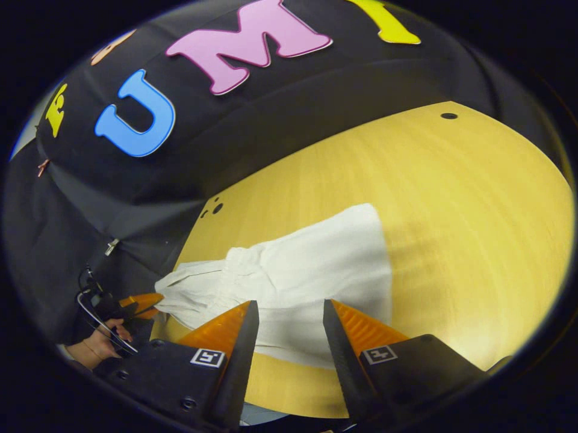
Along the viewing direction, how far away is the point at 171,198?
71.8 cm
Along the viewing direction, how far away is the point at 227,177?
68.6 cm
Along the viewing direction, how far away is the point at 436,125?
34.1 cm
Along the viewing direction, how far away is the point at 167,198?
70.9 cm
